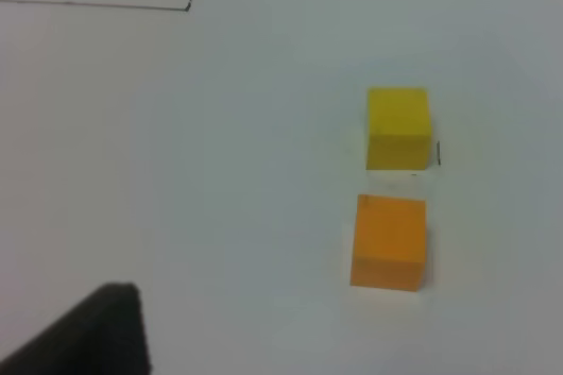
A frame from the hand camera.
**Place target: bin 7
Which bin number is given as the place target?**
Bin 7

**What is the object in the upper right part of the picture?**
A yellow block

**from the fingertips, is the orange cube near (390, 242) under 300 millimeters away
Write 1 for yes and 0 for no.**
1

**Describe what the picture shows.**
A yellow block and an orange block sit on a pale surface with a few dark marks, and a blurry dark shape is at the lower left corner.

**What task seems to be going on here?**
A gripper seems to be getting ready to pick up or arrange blocks.

